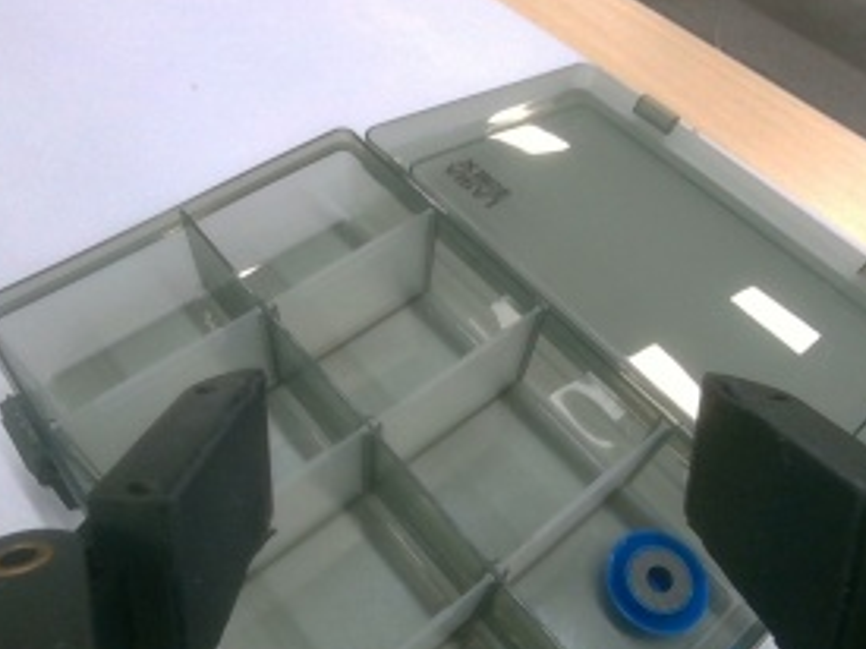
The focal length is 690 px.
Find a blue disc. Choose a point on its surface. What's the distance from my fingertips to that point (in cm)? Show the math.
Where the fingertips would meet: pixel (471, 421), depth ≈ 11.2 cm
Blue disc: pixel (656, 587), depth ≈ 19.5 cm
Forward = object depth − fingertip depth = 19.5 − 11.2 = 8.3 cm
Right of the fingertips ≈ 6.0 cm
Down from the fingertips ≈ 5.4 cm
Straight-line distance = √(forward² + right² + down²) = √(8.3² + 6.0² + 5.4²) = 11.6 cm
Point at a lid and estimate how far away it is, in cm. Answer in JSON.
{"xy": [691, 266], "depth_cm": 26.0}
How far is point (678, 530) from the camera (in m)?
0.205
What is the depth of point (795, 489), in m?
0.078
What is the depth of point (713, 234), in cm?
26.9
